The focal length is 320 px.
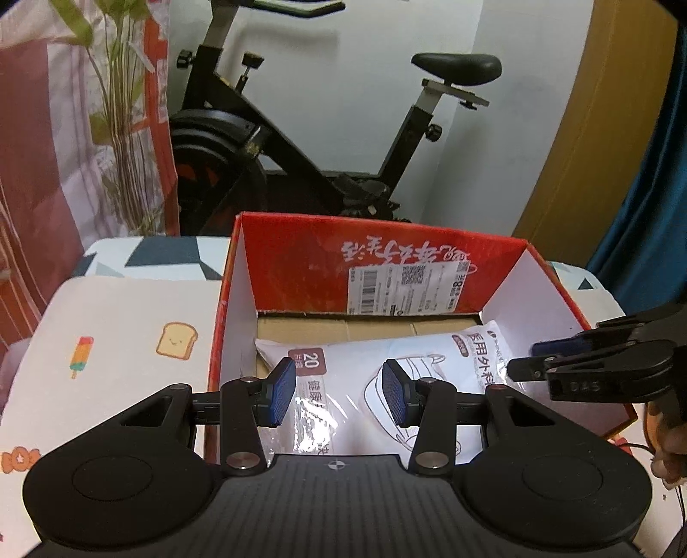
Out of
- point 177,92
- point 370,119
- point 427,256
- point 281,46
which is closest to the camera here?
point 427,256

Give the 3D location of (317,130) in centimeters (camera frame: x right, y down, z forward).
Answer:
(-6.8, -55.4, 102.0)

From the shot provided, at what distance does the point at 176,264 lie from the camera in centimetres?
38.3

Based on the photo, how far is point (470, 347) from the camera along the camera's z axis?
0.978ft

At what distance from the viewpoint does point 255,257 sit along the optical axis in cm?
28.0

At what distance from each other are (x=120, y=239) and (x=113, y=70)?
0.281 m

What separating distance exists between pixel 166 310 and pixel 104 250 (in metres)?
0.182

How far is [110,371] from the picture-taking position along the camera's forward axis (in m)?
0.255

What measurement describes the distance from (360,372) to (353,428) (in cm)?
5.0

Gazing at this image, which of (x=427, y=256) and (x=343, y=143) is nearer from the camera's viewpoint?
(x=427, y=256)

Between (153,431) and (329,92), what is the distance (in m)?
1.110

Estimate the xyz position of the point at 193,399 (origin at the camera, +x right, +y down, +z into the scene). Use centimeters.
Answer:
(-4.6, 3.5, 9.2)

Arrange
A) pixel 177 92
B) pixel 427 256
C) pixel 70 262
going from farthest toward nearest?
1. pixel 177 92
2. pixel 70 262
3. pixel 427 256

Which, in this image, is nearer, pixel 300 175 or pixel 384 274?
pixel 384 274

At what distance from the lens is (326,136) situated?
40.94 inches

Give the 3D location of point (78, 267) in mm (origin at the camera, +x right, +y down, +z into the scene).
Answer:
(-365, -31, 344)

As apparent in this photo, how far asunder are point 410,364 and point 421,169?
1.091m

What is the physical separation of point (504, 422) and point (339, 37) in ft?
3.666

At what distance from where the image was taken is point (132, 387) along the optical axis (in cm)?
25.1

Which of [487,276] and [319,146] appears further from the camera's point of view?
[319,146]

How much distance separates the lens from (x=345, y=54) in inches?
33.21

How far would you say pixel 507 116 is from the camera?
2.410 feet

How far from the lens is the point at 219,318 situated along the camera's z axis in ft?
0.582
